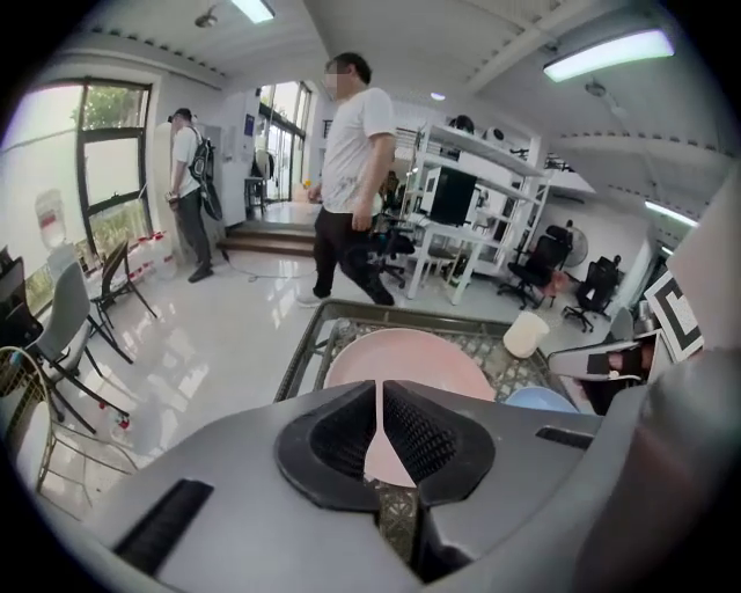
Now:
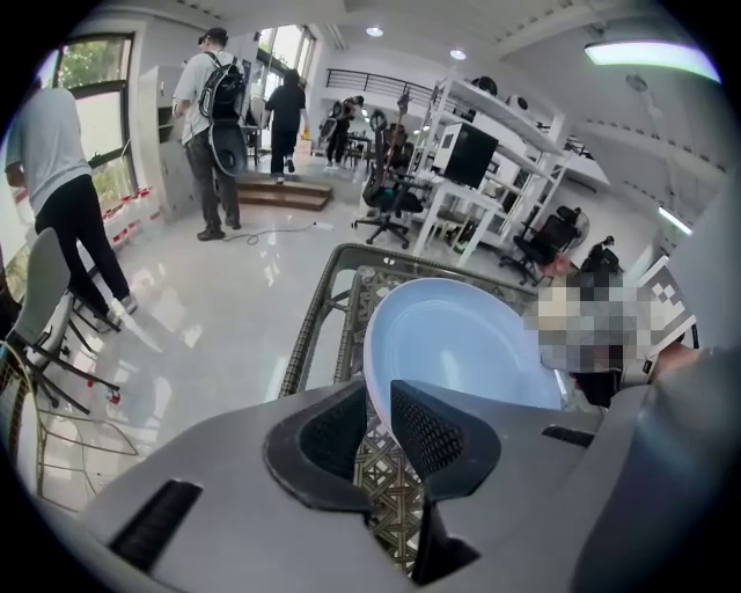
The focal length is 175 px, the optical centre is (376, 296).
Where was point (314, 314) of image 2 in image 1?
[298, 357]
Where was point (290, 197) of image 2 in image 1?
[292, 245]
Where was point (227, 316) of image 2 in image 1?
[234, 357]
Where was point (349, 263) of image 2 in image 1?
[330, 315]
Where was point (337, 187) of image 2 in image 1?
hidden
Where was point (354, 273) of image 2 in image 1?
[333, 325]
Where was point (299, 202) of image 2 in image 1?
[300, 249]
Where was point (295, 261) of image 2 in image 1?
[298, 305]
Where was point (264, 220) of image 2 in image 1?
[270, 267]
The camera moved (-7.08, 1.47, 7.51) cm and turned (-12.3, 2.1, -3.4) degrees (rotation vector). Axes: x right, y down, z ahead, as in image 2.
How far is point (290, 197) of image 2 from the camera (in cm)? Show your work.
Same point in image 1: (292, 245)
Lens distortion: too large to triangulate
Depth ~ 192.8 cm
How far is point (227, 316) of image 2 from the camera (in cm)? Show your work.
Same point in image 1: (234, 357)
Lens distortion: too large to triangulate
Depth ~ 86.8 cm
